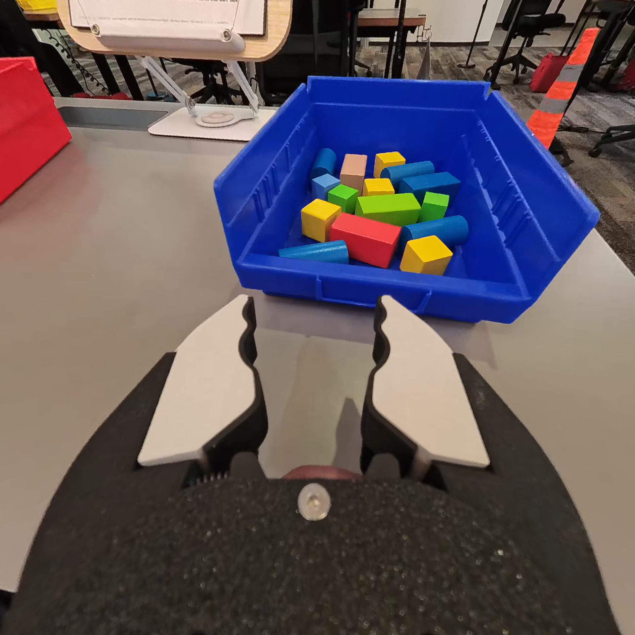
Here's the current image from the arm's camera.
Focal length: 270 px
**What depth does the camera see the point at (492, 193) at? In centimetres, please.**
I'd say 23.9 centimetres.

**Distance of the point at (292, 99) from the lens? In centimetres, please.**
About 28.2 centimetres.

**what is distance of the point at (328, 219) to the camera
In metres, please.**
I'd estimate 0.265 metres.

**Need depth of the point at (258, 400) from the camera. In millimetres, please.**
It's roughly 73 millimetres from the lens.

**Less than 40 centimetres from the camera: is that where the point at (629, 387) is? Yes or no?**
Yes

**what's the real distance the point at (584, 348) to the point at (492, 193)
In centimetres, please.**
It's about 14.8 centimetres.

